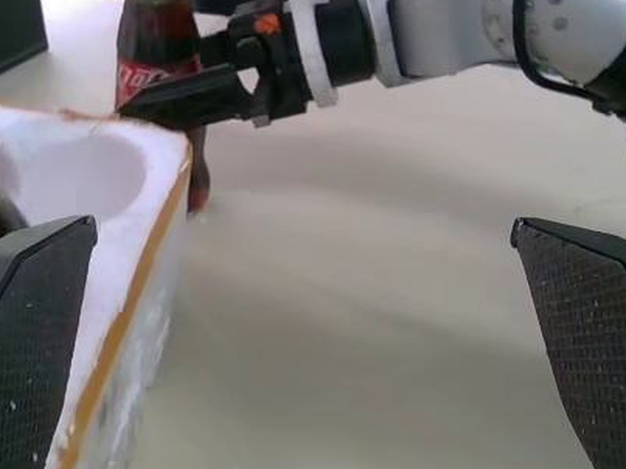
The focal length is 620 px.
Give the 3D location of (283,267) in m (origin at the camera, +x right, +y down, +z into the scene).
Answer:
(-0.017, 0.019, 0.355)

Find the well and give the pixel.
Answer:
(72, 165)

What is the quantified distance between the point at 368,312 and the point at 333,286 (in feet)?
0.084

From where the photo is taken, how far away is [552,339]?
3.79 inches

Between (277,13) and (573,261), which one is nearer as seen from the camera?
(573,261)

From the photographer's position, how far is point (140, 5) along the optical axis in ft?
0.992

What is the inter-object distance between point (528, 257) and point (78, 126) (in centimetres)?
23.0

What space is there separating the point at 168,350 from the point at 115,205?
8.4 cm

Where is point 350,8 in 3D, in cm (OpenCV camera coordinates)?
(1.9, -11.6, 31.1)

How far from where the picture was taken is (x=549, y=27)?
285mm

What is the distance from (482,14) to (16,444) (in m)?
0.285

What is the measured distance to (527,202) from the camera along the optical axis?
43.6 centimetres

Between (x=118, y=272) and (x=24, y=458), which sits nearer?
(x=24, y=458)

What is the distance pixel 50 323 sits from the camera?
80 millimetres

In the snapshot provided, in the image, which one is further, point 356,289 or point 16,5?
point 16,5

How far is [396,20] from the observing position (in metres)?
0.304

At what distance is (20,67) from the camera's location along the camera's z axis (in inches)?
21.24

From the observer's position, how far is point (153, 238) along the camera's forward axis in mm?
229
